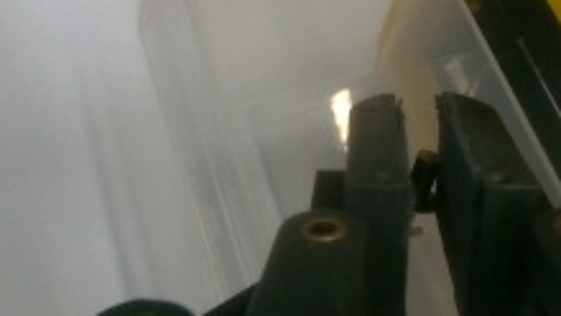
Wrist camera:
camera range to the spot at pixel (34,103) ... 23.5 cm
distance from the spot at pixel (220,261) to the spot at pixel (182,156) ... 4.4 cm
the spot at pixel (182,156) observed depth ... 22.8 cm
viewer distance to the spot at pixel (98,261) ... 21.5 cm
the spot at pixel (220,261) camera depth ... 21.3 cm
camera distance difference the spot at pixel (11,151) vs the spot at pixel (526,240) ... 15.7 cm
camera depth of the spot at pixel (549,243) ... 6.5 cm
the spot at pixel (549,243) distance from the spot at pixel (34,103) ... 21.6 cm
